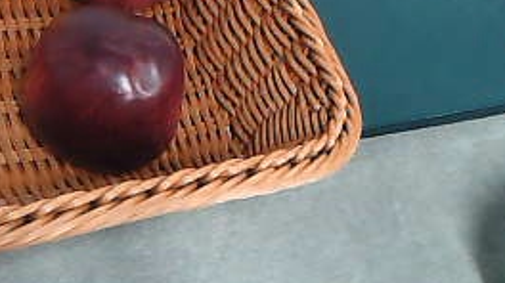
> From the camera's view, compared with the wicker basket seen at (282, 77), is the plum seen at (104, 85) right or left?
Left
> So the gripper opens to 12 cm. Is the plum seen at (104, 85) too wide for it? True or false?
False
